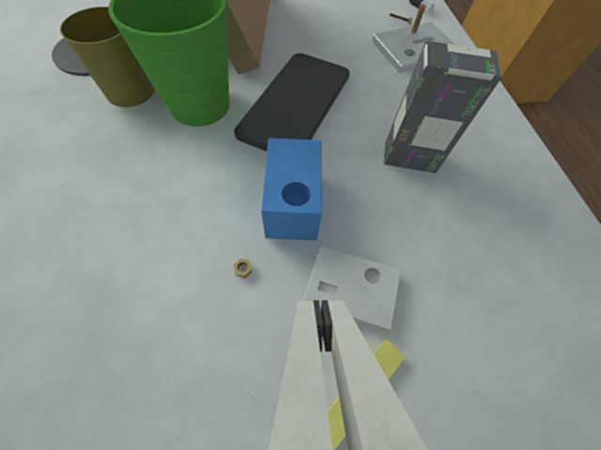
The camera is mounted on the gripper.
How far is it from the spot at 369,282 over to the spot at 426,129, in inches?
5.2
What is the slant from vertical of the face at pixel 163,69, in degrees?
8
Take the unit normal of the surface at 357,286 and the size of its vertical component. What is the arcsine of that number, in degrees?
90
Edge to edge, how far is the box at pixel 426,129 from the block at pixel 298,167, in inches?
2.6
